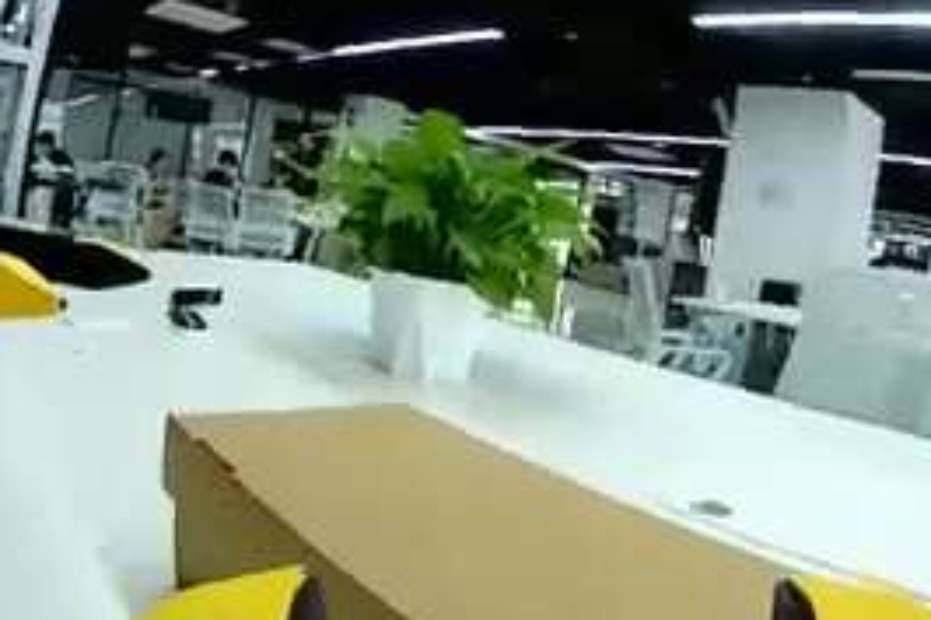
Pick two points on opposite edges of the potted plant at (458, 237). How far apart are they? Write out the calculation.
Actual size ≈ 27.5 cm
Edges: (368, 267), (578, 199)
Size in the image = √((578 - 368)² + (267 - 199)²) = 221 px
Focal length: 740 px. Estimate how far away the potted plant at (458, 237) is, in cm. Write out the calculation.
Depth = focal length · actual size / size in the image = 740 · 27.5 / 221 = 92.1 cm
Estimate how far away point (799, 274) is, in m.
5.438
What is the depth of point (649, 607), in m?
0.222
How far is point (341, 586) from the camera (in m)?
0.213
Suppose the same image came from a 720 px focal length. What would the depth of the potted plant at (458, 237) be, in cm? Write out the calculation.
Depth = focal length · actual size / size in the image = 720 · 27.5 / 221 = 89.6 cm
